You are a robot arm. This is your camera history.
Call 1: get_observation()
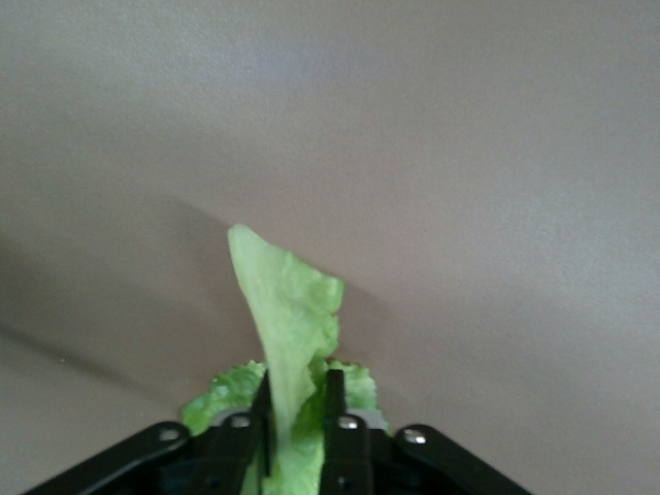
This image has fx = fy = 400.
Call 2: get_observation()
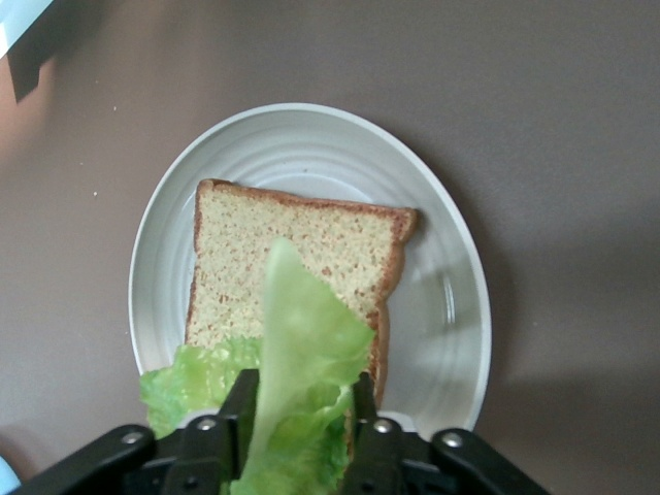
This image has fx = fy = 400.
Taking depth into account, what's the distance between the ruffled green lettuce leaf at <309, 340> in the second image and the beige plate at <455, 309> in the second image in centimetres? Approximately 6.8 cm
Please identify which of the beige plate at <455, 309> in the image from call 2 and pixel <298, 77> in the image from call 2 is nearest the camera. The beige plate at <455, 309> in the image from call 2
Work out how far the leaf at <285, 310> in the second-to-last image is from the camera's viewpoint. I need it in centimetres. Approximately 15.0 cm
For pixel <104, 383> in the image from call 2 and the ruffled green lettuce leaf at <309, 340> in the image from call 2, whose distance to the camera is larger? Pixel <104, 383> in the image from call 2
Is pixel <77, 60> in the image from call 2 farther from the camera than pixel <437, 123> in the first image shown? Yes
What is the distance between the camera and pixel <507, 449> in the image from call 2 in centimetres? Approximately 16.8 cm
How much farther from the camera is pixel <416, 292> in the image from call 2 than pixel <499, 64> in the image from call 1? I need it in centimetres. 2.5 cm
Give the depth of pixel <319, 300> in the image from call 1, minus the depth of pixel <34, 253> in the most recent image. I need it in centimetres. -17.3 cm
